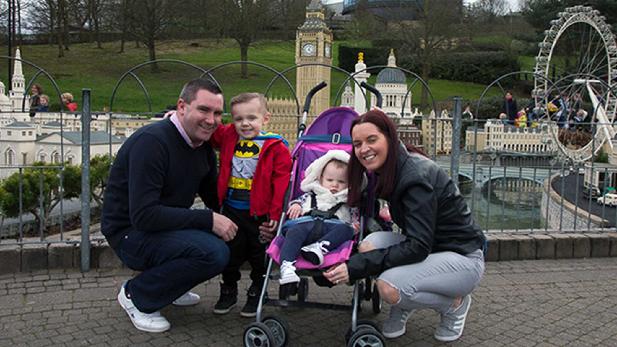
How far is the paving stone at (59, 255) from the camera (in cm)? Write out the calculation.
Endpoints: (47, 256), (73, 256)
Actual size ≈ 22.0 cm
Size in the image = 73 − 47 = 26 px
Focal length ≈ 530 px
Distance = focal length × actual size / size in the image = 530 × 22.0 / 26 = 448.5 cm
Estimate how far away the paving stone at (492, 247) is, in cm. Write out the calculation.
Endpoints: (492, 237), (491, 261)
Actual size ≈ 23.2 cm
Size in the image = √((492 − 491)² + (261 − 237)²) = 24 px
Distance = focal length × actual size / size in the image = 530 × 23.2 / 24 = 512.3 cm
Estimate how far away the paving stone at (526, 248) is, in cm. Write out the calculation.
Endpoints: (526, 235), (526, 259)
Actual size ≈ 23.8 cm
Size in the image = 259 − 235 = 24 px
Distance = focal length × actual size / size in the image = 530 × 23.8 / 24 = 525.6 cm
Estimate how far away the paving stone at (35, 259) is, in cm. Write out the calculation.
Endpoints: (34, 245), (34, 270)
Actual size ≈ 21.8 cm
Size in the image = 270 − 245 = 25 px
Distance = focal length × actual size / size in the image = 530 × 21.8 / 25 = 462.2 cm
